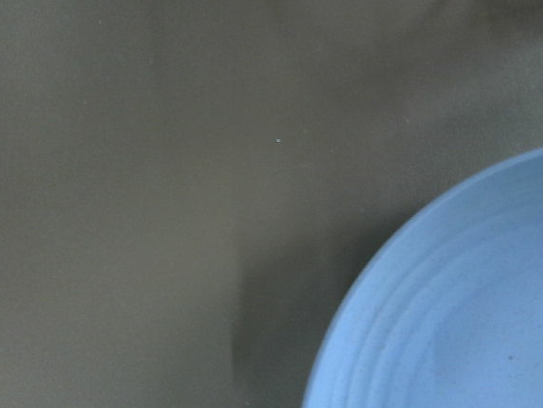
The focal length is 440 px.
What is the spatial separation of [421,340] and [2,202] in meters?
0.171

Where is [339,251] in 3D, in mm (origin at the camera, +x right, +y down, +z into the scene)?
(27, 19, 176)

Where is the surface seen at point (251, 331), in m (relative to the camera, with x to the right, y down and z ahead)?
(-0.008, 0.050, 0.174)

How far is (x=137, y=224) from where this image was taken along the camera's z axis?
0.561 feet

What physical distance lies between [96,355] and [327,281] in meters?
0.095

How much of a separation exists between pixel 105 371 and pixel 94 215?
61mm

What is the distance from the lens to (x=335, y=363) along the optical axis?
0.158 m

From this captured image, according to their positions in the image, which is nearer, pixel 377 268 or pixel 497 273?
pixel 377 268

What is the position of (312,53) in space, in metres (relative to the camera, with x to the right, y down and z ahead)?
(0.016, -0.060, 0.174)

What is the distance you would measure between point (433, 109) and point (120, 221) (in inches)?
5.19

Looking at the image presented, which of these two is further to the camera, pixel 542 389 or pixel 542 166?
pixel 542 389

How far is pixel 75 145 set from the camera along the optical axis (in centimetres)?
17.0

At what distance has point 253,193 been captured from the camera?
173 millimetres

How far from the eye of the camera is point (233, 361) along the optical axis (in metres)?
0.173

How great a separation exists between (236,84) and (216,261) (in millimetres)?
70

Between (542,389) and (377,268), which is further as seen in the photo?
(542,389)

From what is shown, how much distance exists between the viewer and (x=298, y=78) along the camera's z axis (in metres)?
0.174

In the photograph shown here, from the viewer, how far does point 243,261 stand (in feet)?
0.569

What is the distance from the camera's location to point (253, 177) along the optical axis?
0.173 m

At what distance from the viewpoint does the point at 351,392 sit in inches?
6.47
